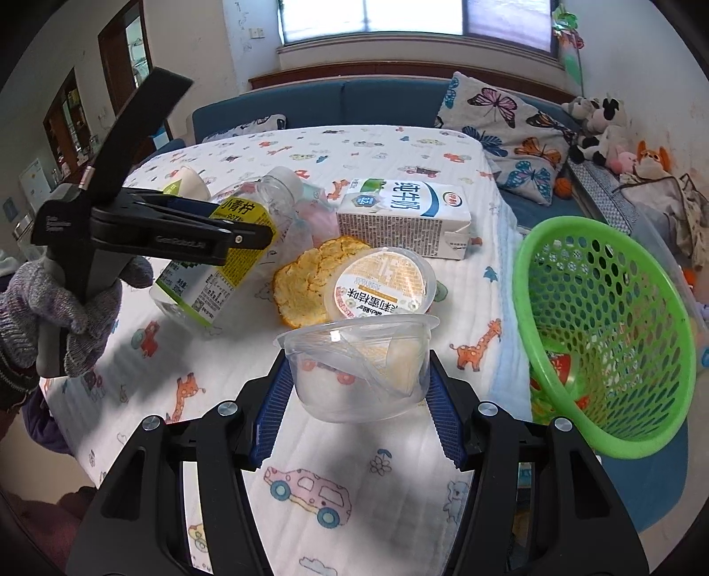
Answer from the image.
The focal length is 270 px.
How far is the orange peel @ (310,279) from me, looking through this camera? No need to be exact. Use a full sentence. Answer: The estimated depth of the orange peel @ (310,279) from the camera is 19 cm.
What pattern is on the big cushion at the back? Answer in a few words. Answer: Colourful butterflies on white
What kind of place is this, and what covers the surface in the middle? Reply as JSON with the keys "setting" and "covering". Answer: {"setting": "a room in a home", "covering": "a white printed cloth"}
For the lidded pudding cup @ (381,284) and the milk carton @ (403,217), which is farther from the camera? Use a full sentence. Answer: Out of the lidded pudding cup @ (381,284) and the milk carton @ (403,217), the one further from the camera is the milk carton.
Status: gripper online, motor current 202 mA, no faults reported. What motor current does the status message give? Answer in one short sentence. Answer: The motor current is 202 mA.
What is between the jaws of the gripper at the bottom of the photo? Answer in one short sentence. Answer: A clear plastic container is between its jaws.
